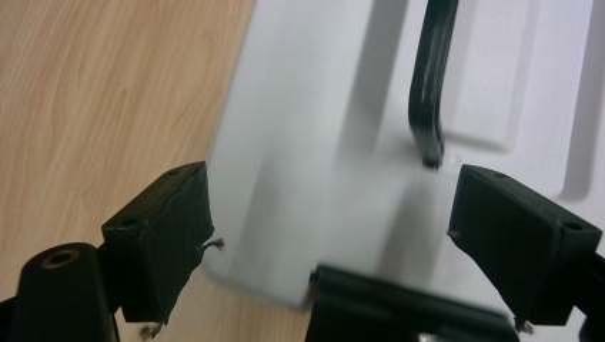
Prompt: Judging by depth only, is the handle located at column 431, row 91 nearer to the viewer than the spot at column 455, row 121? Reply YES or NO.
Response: YES.

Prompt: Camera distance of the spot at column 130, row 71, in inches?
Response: 11.3 inches.

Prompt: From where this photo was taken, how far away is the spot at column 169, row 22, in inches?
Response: 11.4 inches.

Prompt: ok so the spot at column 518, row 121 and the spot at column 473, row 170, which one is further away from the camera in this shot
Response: The spot at column 518, row 121.

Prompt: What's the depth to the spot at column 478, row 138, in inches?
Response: 4.7 inches.

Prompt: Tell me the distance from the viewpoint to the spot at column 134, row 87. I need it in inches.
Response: 11.1 inches.

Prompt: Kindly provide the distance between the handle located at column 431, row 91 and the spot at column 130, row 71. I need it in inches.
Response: 11.4 inches.

